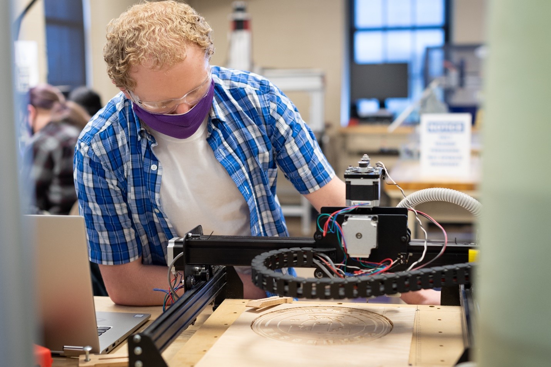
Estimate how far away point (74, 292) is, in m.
0.922
